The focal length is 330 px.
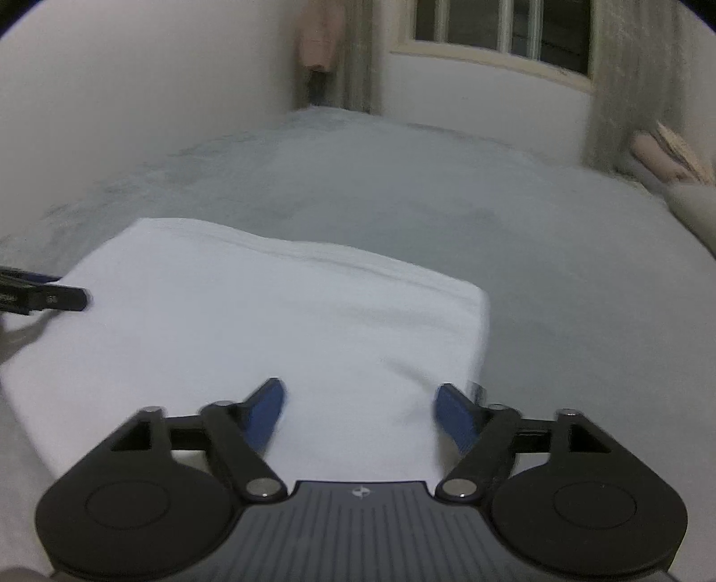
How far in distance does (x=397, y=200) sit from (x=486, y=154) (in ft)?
1.628

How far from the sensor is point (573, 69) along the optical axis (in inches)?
58.90

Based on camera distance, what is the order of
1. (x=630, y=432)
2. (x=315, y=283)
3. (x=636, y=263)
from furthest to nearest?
(x=636, y=263)
(x=315, y=283)
(x=630, y=432)

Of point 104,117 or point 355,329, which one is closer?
point 355,329

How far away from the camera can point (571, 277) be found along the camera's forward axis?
28.5 centimetres

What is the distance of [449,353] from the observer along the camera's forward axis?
0.610ft

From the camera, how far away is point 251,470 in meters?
0.063

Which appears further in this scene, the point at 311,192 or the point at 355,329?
the point at 311,192

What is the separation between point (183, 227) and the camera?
289 mm

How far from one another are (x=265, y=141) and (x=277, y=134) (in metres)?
0.093

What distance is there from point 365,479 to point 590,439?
0.086 meters

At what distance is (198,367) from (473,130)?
2.299m

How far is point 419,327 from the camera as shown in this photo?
20.2 cm

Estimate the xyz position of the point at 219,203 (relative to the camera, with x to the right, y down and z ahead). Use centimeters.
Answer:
(-18.4, -14.0, 39.3)

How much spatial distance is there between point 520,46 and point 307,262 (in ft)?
8.060

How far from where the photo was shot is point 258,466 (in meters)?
0.065

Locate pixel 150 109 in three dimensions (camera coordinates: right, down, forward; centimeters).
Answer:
(-95.1, -90.6, 107.7)

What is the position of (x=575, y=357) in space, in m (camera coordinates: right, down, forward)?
(0.150, 0.032, 0.198)

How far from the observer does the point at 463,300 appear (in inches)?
8.58

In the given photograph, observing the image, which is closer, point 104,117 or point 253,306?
point 253,306

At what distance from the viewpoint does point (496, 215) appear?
15.65 inches

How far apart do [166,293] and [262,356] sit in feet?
0.364

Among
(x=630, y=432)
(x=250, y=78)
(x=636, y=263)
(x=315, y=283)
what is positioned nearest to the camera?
(x=630, y=432)
